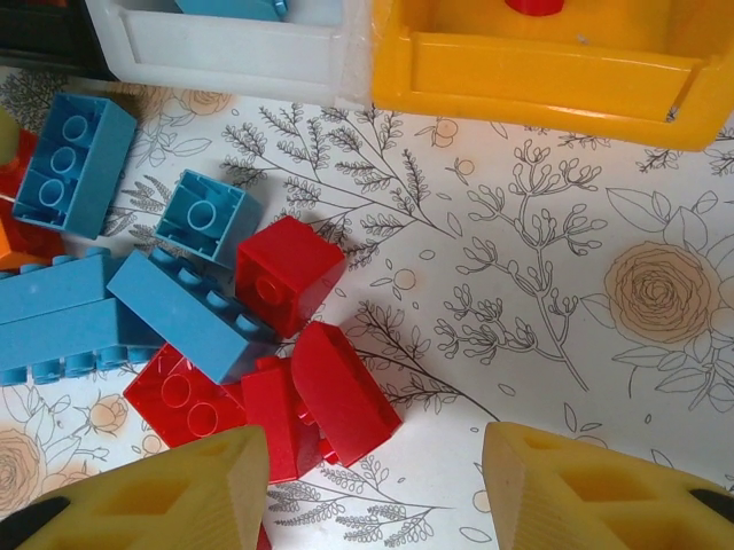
[request] Does the camera see the surface at 24,504 from a shorter distance than the surface at 638,61?
[reply] no
[request] In terms of depth, which comes first from the camera: the surface at 274,226 or the surface at 98,214?
[reply] the surface at 274,226
[request] What's the 3D distance the surface at 638,61 to the surface at 617,175? Give it in cm. Spell it out.
[reply] five centimetres
[request] In this picture, how far from the camera is the surface at 617,175? Give it in cm. Spell it out.
[reply] eighteen centimetres
[request] Can you tell how far the surface at 574,246 is from the camera? Give it in cm. Spell it out.
[reply] eighteen centimetres
[request] Depth estimate for the surface at 358,311, please. Give it in cm. Spell it out.
[reply] nineteen centimetres
